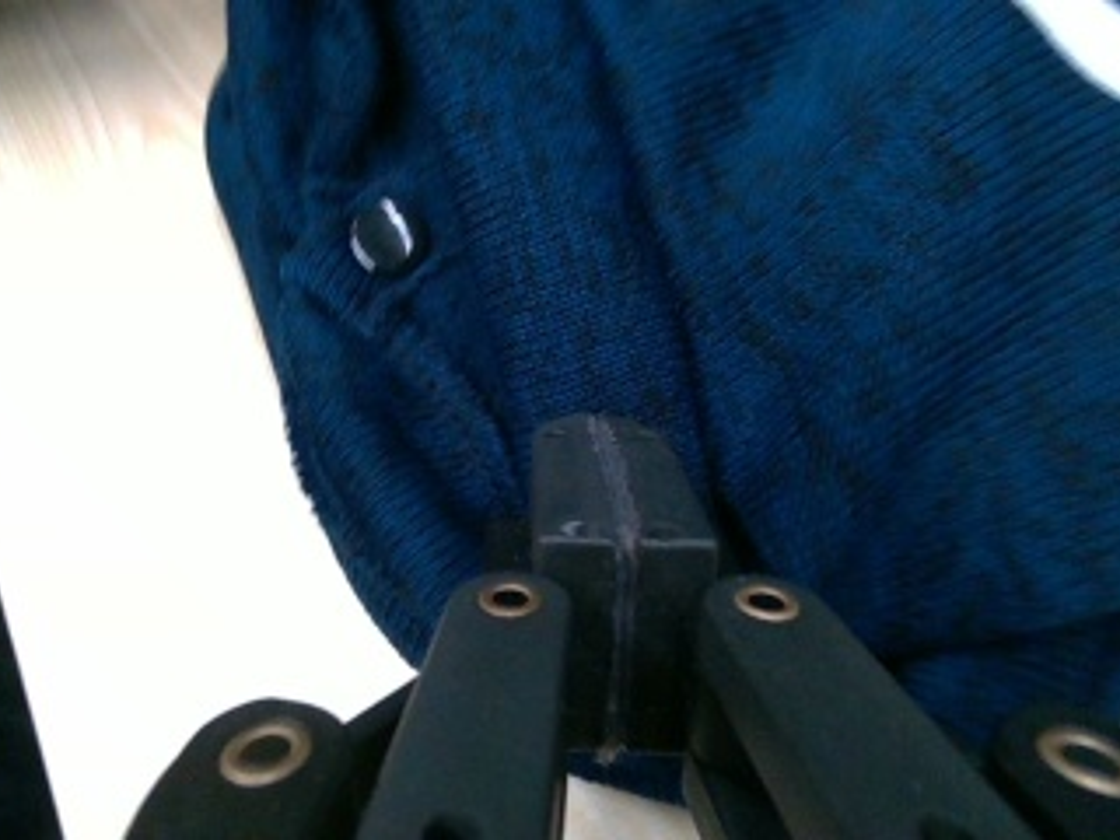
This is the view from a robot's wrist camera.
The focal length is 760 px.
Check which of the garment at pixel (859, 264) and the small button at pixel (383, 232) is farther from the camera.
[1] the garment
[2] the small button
2
